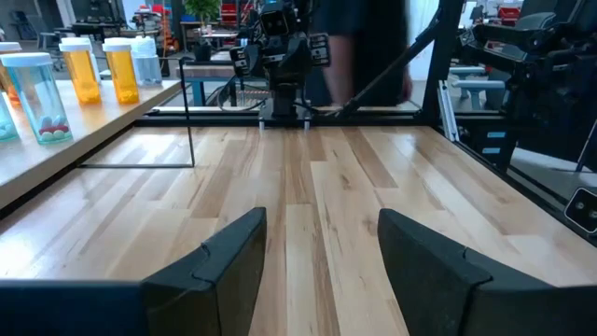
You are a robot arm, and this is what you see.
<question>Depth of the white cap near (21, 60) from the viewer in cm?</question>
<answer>19.8 centimetres.</answer>
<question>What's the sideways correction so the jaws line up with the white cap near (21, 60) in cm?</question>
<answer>Left 19.5 centimetres.</answer>
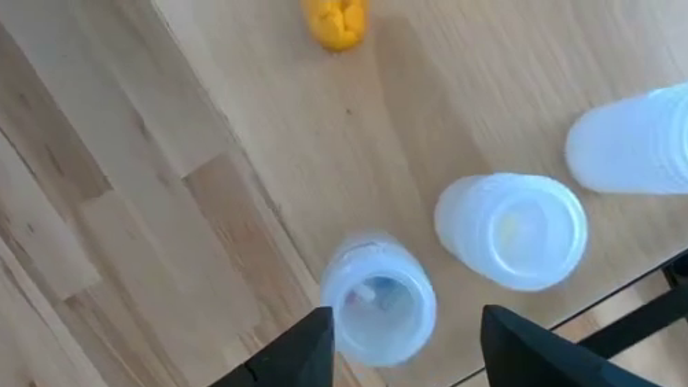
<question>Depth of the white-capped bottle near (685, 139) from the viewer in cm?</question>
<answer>11.8 centimetres.</answer>
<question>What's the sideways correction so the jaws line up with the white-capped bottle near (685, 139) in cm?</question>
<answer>Right 7.4 centimetres.</answer>
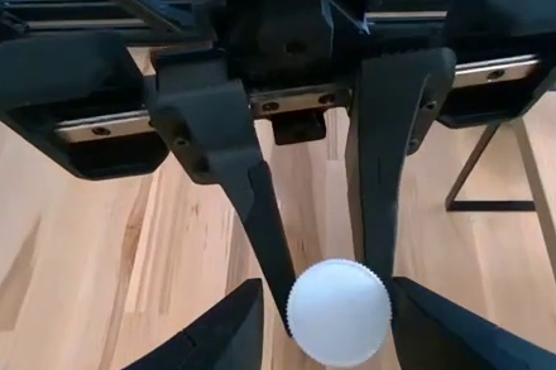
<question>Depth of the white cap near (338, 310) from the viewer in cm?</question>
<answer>10.0 centimetres.</answer>
